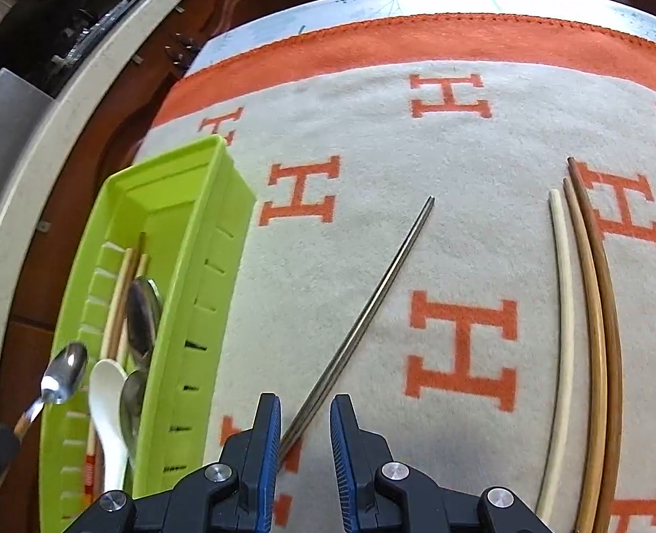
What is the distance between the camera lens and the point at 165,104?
1.058 feet

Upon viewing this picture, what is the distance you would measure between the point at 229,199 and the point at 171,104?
8.82 inches

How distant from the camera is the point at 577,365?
0.109 metres

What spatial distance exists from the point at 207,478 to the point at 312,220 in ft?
0.452

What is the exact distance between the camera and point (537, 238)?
0.135 meters

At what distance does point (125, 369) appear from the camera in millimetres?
192

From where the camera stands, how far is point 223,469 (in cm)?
7.1

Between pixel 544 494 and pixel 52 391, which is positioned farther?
pixel 52 391

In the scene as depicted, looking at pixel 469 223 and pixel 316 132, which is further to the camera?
pixel 316 132

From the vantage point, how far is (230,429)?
0.154 metres

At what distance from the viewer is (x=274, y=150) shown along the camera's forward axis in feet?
0.708

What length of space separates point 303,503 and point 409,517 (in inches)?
3.61

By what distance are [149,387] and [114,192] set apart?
163 millimetres

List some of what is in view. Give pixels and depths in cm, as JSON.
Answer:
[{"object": "cream blanket", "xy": [484, 250], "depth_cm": 14.2}]

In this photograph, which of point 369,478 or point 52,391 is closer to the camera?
point 369,478

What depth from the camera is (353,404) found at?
0.452 ft

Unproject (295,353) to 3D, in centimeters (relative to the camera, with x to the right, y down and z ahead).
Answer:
(-1.5, 4.0, 15.7)

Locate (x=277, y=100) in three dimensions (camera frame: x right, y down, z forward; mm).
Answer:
(-35, -127, 239)
